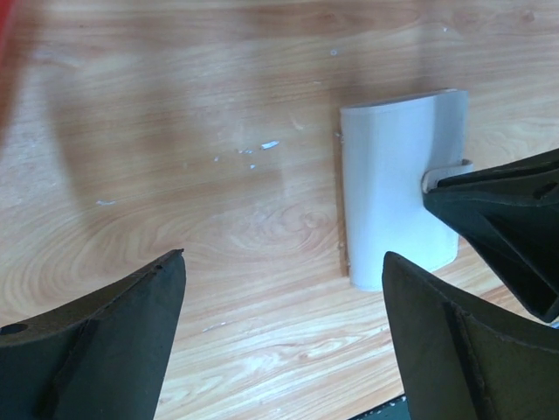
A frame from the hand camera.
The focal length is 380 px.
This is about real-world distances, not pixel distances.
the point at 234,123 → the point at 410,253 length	12.4 cm
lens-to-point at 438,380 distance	9.3 cm
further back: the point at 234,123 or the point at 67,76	the point at 234,123
